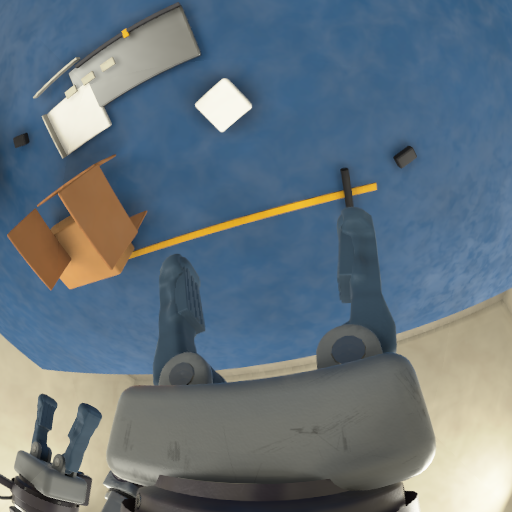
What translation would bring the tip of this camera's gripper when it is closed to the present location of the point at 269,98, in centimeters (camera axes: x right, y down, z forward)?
(1.3, -19.0, 14.6)

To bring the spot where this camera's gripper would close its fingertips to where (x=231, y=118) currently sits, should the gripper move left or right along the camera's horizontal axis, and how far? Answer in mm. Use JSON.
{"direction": "left", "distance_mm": 32}

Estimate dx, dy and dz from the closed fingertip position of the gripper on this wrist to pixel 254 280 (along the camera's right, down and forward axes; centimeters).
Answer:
(-0.6, 4.9, 33.7)

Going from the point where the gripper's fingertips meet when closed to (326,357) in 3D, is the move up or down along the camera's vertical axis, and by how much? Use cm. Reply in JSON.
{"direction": "down", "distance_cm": 3.1}

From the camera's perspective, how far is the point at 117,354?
2.203 feet

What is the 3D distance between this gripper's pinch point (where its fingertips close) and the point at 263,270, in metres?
0.323

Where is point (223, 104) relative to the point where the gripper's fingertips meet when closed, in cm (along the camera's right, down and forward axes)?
(-4.1, -17.0, 12.9)

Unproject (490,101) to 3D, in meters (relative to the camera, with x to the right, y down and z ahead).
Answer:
(0.381, -0.251, 0.224)

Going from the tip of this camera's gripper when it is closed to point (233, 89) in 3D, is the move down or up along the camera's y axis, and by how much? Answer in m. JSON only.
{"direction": "up", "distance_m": 0.184}

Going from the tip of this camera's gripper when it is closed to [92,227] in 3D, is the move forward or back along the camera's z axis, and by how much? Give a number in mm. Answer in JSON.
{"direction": "forward", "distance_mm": 108}

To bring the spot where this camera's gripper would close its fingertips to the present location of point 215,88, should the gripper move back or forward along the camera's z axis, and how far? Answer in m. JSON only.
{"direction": "forward", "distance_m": 0.117}

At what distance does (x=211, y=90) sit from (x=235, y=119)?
46 millimetres

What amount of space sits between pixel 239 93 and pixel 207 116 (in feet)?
0.152

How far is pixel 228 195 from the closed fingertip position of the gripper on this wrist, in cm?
24.9

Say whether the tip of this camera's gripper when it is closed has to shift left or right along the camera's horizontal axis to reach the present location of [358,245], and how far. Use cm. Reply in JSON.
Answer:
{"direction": "right", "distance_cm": 3.6}

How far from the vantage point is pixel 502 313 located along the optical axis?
1.720 m

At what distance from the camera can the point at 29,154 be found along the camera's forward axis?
28.3cm

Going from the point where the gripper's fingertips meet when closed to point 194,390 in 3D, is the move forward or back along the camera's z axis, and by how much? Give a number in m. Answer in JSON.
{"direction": "back", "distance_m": 0.073}

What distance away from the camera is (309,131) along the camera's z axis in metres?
0.295

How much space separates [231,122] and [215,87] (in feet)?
0.155
